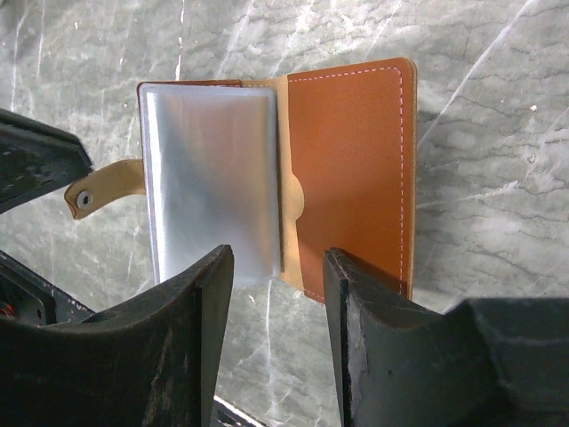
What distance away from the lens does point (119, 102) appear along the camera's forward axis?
0.739ft

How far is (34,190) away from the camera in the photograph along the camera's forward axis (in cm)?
12.9

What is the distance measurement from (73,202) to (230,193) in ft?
0.231

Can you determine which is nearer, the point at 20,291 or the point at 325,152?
the point at 325,152

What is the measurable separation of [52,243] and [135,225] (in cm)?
12.2

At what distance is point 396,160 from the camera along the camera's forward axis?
115 millimetres

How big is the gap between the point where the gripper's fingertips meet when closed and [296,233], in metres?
0.018

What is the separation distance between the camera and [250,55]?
17.3 cm

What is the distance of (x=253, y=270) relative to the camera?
0.176 m

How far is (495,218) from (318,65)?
100 mm

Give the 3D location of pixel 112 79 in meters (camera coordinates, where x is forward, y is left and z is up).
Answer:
(0.223, 0.115, 0.085)

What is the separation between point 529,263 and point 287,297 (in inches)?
4.62

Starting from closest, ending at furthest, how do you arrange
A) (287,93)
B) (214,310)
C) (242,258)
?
(214,310) < (287,93) < (242,258)

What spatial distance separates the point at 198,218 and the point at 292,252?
0.048 m

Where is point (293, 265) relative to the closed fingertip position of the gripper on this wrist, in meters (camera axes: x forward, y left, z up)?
(0.026, -0.004, -0.010)

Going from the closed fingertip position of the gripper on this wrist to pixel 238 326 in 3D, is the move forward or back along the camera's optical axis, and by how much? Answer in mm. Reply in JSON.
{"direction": "forward", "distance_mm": 72}

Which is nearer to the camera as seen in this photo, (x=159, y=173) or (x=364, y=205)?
(x=364, y=205)

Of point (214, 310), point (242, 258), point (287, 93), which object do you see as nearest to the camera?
point (214, 310)

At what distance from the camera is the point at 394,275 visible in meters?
0.128

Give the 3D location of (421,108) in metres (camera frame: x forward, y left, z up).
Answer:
(0.143, -0.054, 0.042)

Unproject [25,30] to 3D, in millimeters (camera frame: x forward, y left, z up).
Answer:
(254, 195, 132)

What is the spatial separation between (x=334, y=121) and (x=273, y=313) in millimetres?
123

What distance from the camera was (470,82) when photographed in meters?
0.132

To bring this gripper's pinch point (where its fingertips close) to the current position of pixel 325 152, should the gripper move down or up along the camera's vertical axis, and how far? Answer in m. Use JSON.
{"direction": "up", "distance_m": 0.040}

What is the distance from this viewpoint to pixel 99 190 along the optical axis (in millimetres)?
167

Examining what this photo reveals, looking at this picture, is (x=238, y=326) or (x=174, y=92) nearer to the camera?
(x=174, y=92)

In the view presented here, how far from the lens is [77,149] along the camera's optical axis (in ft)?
0.434
